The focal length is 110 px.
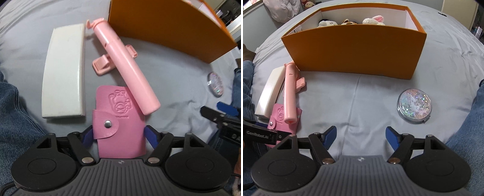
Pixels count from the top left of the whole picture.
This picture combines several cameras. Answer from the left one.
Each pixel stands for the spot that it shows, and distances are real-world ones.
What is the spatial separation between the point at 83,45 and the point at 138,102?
12.0 centimetres

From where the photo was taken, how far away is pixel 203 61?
0.24 meters

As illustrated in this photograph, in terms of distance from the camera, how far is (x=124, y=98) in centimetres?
14.7

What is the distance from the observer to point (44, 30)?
161mm

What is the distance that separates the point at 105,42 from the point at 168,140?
0.491 feet

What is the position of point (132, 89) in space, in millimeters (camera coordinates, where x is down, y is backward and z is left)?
(-16, -145, -15)

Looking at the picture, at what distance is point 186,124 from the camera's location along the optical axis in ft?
0.62

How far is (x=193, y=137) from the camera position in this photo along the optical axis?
81 mm

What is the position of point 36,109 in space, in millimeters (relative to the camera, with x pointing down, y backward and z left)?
(13, -137, 129)

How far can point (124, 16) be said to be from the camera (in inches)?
5.95

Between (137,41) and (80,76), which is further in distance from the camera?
(137,41)

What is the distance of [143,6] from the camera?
12.8 cm

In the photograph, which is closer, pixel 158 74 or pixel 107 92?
pixel 107 92

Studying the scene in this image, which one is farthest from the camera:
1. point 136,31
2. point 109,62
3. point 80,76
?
point 136,31

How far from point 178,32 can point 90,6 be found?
215mm

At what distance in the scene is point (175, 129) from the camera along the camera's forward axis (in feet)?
0.60

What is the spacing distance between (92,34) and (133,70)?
0.12 metres
